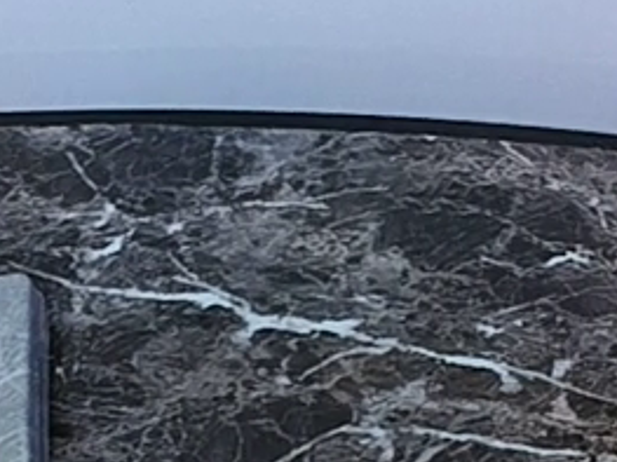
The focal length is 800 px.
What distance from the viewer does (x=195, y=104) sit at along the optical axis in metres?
0.525

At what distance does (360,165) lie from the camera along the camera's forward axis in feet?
1.569

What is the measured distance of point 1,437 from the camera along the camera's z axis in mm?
325

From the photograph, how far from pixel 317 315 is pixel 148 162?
5.98 inches

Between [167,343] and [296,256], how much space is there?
85 millimetres

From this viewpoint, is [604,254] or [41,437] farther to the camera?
[604,254]

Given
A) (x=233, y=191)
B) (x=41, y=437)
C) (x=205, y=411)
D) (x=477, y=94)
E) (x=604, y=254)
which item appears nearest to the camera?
(x=41, y=437)

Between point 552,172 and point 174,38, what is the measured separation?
0.805ft

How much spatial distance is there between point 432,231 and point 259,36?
16.0 centimetres

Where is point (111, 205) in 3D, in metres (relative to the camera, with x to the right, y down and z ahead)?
(-0.114, -0.016, 0.460)

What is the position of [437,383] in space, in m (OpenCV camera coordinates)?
(0.063, 0.073, 0.381)

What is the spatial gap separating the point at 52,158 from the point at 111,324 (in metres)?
0.138

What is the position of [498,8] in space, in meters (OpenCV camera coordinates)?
(0.111, -0.134, 0.458)

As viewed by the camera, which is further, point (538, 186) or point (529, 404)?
point (538, 186)

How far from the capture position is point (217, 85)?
0.515 meters

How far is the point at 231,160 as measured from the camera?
482 mm

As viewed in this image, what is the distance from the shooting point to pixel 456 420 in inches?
14.45

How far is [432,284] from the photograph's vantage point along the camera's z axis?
0.421m

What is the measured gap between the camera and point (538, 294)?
0.416 meters

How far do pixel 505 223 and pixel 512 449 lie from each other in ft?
0.460

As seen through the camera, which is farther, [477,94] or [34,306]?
[477,94]

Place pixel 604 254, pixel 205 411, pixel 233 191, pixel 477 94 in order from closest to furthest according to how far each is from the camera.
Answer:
pixel 205 411
pixel 604 254
pixel 233 191
pixel 477 94

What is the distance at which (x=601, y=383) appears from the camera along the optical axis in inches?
14.92
